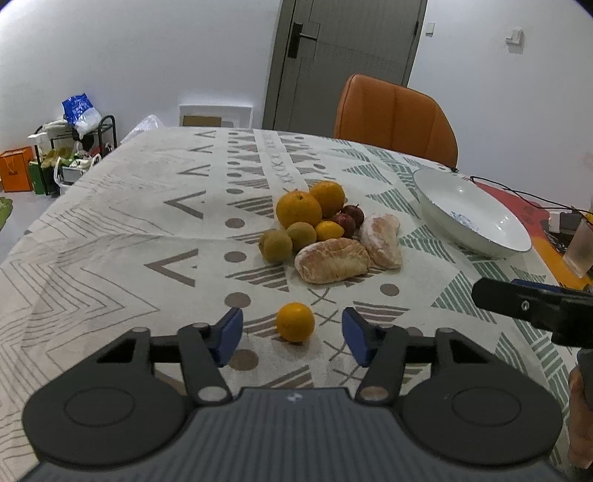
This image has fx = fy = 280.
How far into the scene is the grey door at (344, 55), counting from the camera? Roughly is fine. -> Approx. 1.36 m
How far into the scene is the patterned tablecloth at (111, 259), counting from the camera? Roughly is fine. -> Approx. 0.19 m
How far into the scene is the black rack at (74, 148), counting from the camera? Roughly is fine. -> Approx. 1.28 m
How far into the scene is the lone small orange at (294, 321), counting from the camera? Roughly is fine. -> Approx. 0.16 m
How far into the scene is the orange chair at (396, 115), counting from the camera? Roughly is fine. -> Approx. 0.78 m
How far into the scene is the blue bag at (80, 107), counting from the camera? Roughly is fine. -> Approx. 1.15 m
